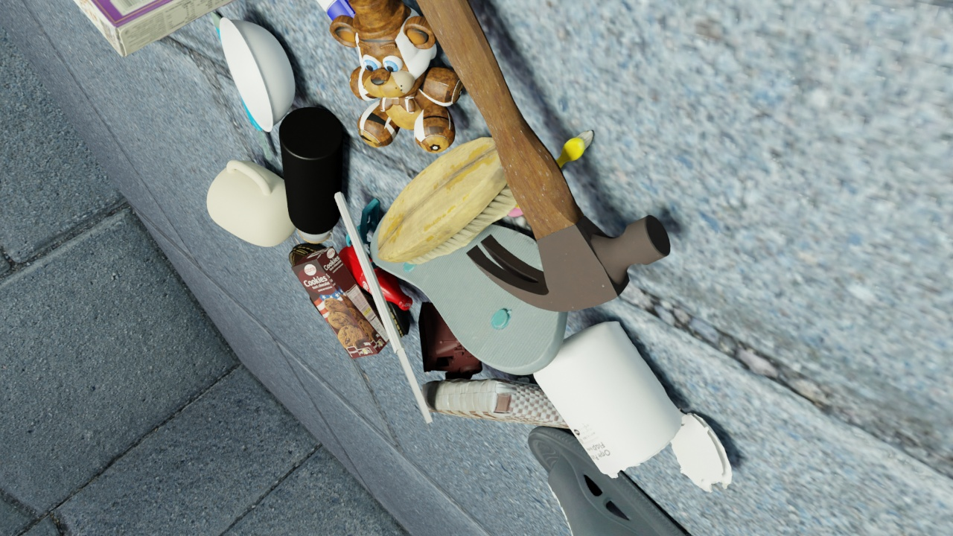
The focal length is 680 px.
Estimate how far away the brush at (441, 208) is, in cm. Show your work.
Edge pixels: (378, 254), (498, 153)
Real size parallel to the image plane: about 12.0 cm
Size in pixels = sqrt((498 - 378)^2 + (254 - 153)^2) = 157 px
Depth = focal length * real size / size in pixels = 680 * 12.0 / 157 = 52.0 cm
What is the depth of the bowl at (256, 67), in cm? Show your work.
Edge pixels: (223, 17), (270, 132)
Real size parallel to the image plane: about 12.0 cm
Size in pixels = sqrt((270 - 223)^2 + (132 - 17)^2) = 124 px
Depth = focal length * real size / size in pixels = 680 * 12.0 / 124 = 65.8 cm
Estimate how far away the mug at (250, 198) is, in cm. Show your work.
Edge pixels: (206, 203), (287, 203)
Real size parallel to the image plane: about 10.7 cm
Size in pixels = 287 - 206 = 81 px
Depth = focal length * real size / size in pixels = 680 * 10.7 / 81 = 89.8 cm
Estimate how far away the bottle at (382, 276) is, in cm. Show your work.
Edge pixels: (339, 253), (411, 305)
Real size parallel to the image plane: about 10.9 cm
Size in pixels = sqrt((411 - 339)^2 + (305 - 253)^2) = 89 px
Depth = focal length * real size / size in pixels = 680 * 10.9 / 89 = 83.3 cm
